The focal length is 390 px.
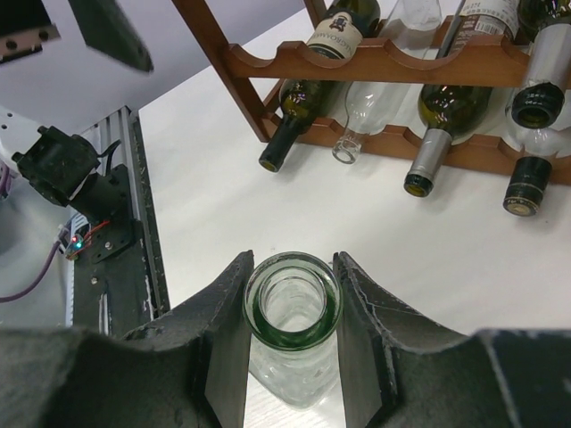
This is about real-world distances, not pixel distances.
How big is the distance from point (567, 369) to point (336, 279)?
0.330ft

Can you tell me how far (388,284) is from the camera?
0.370 meters

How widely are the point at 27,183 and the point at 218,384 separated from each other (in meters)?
0.889

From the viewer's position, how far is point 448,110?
0.397 metres

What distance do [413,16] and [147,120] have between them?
20.16 inches

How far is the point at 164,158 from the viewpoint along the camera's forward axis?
65.7 cm

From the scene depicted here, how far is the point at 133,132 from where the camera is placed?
758 millimetres

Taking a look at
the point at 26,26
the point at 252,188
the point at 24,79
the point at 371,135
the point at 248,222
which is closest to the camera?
the point at 26,26

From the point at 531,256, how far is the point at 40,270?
2.157 feet

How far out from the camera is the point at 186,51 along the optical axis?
0.806 meters

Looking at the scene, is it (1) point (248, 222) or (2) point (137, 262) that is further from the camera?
(2) point (137, 262)

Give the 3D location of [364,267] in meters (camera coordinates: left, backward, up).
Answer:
(-0.081, -0.391, -0.054)

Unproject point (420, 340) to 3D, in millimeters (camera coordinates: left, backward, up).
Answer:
(-24, -66, -22)

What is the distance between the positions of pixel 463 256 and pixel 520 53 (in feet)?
0.580

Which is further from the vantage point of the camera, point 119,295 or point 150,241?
point 150,241

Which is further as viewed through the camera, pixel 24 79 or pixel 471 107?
pixel 24 79

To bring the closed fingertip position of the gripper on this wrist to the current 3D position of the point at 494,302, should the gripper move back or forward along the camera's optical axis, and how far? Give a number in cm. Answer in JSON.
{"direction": "forward", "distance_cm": 17.2}

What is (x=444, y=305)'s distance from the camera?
0.337 meters

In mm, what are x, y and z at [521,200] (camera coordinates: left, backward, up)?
(-202, -322, 12)

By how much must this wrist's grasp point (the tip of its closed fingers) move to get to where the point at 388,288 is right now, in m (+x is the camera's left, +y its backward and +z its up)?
(-0.096, -0.219, -0.054)

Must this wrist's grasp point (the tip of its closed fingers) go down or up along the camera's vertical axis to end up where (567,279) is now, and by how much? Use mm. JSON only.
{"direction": "down", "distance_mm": 37}

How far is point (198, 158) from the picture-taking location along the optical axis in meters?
0.617

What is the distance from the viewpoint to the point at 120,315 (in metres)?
0.483

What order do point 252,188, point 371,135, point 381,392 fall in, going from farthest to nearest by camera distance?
point 252,188
point 371,135
point 381,392

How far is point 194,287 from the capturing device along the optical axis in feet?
1.533

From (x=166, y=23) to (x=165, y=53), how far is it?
2.26 inches

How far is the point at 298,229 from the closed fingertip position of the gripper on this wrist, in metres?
0.304
